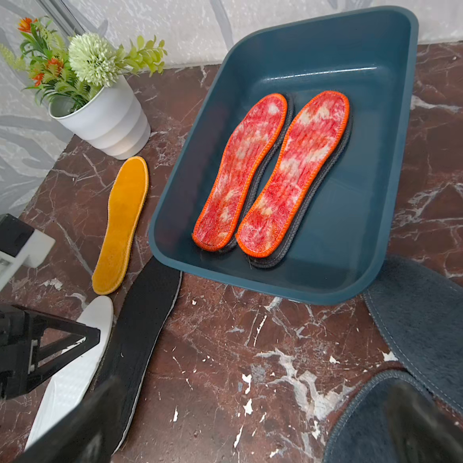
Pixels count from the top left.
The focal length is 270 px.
please estimate depth for the insole at (131, 182)
Give it in cm. Digits only.

46.1

Operator check: the insole at (131, 182) left or right of TCP?

left

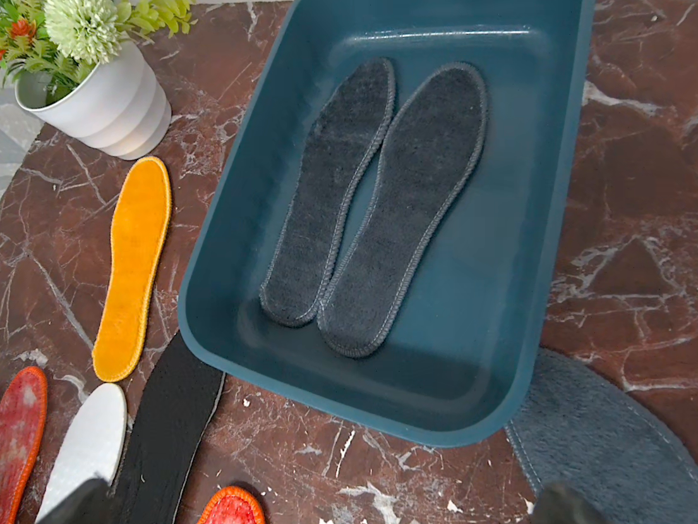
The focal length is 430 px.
please estimate depth for the dark grey felt insole at (355, 116)
Give it in cm. Digits only.

40.1

Operator check: the dark grey felt insole at (355, 116) left or right of TCP?

right

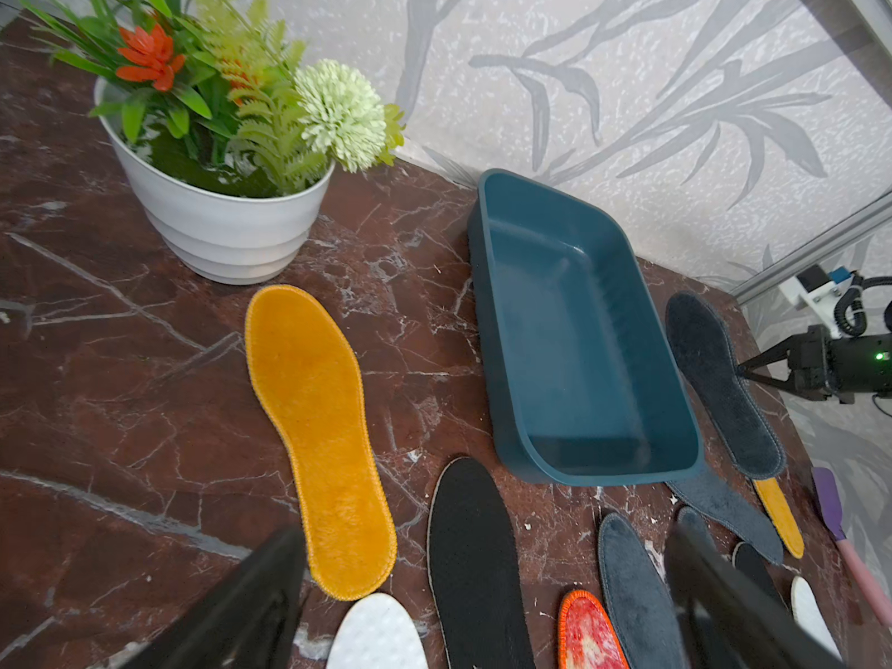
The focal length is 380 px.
please estimate depth for the black insole at (474, 572)
Give it in cm. Digits only.

29.8

Operator check: the flower pot at (236, 238) left or right of TCP?

left

